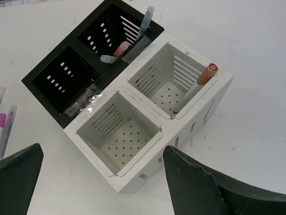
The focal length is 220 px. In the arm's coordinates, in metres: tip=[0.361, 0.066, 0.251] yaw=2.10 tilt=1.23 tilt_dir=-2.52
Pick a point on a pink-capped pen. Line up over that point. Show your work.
Pink-capped pen: pixel (121, 48)
Spot straight below the gripper: (128, 170)
Error right in the picture ≈ -0.006 m
Error up in the picture ≈ 0.158 m
Picture right, in the arm's axes = (cos(yaw), sin(yaw)) = (cos(2.10), sin(2.10)) = (-0.505, 0.863)
Picture up, in the arm's axes = (-sin(yaw), cos(yaw)) = (-0.863, -0.505)
Move = error right × picture right + error up × picture up = -0.006 × (-0.505, 0.863) + 0.158 × (-0.863, -0.505) = (-0.133, -0.085) m
New position = tip + move = (0.361, 0.066) + (-0.133, -0.085) = (0.228, -0.019) m
Distance to move = √((-0.133)² + (-0.085)²) = 0.158 m
Lined up before moving (within 0.02 m)? 0.158 ≥ 0.02, so no
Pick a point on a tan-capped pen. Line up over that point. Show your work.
Tan-capped pen: pixel (194, 86)
Spot straight below the gripper: (128, 170)
Error right in the picture ≈ 0.083 m
Error up in the picture ≈ 0.103 m
Picture right, in the arm's axes = (cos(yaw), sin(yaw)) = (cos(2.10), sin(2.10)) = (-0.505, 0.863)
Picture up, in the arm's axes = (-sin(yaw), cos(yaw)) = (-0.863, -0.505)
Move = error right × picture right + error up × picture up = 0.083 × (-0.505, 0.863) + 0.103 × (-0.863, -0.505) = (-0.131, 0.020) m
New position = tip + move = (0.361, 0.066) + (-0.131, 0.020) = (0.230, 0.086) m
Distance to move = √((-0.131)² + 0.020²) = 0.133 m
Lined up before moving (within 0.02 m)? 0.133 ≥ 0.02, so no
